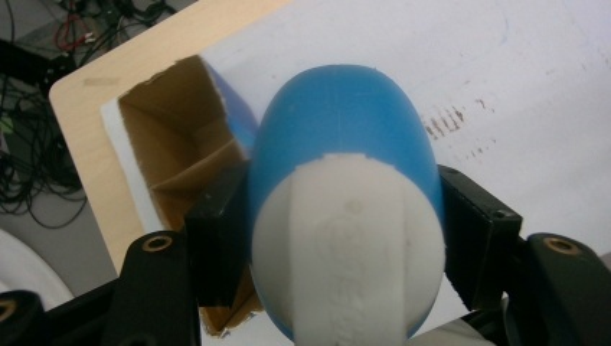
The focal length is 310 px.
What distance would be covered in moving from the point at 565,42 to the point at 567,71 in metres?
0.040

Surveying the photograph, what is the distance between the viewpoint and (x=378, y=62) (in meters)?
0.445

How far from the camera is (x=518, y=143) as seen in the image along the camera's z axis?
41.5 cm

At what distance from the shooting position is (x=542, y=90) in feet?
1.367

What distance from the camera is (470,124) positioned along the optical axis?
1.390 feet

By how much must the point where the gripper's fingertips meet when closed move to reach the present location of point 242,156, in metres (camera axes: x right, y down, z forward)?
(-0.067, -0.023, 0.173)

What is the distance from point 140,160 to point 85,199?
1210mm

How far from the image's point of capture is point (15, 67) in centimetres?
118.6

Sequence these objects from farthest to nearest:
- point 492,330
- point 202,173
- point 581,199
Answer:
1. point 492,330
2. point 581,199
3. point 202,173

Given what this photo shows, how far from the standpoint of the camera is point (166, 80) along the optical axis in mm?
322

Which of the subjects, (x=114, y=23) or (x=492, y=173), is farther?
(x=114, y=23)

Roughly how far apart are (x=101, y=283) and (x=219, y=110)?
1.178 metres

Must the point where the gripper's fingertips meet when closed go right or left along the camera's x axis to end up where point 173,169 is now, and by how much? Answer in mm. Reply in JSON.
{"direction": "left", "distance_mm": 164}

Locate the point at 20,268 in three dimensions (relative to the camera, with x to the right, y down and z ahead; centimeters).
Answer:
(-115.6, 38.7, 126.0)

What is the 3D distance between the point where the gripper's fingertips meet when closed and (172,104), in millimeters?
322

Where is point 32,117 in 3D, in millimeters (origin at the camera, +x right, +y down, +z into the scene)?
(-1077, -220, 1222)

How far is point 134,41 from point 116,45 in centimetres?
94.6

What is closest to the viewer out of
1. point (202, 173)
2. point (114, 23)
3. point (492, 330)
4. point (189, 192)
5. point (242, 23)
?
point (202, 173)

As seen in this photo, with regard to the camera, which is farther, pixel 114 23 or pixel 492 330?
pixel 114 23

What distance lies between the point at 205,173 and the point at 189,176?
18 mm

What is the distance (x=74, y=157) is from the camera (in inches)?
20.59

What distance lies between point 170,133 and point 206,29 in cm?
20.2

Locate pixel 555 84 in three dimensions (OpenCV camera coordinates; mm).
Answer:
(334, -119, 415)

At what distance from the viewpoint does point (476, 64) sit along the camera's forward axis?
0.429 metres

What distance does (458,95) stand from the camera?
428mm

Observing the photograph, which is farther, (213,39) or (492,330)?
(492,330)

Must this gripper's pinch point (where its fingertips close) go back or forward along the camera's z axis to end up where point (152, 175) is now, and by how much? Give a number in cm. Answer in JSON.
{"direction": "forward", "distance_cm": 20.1}
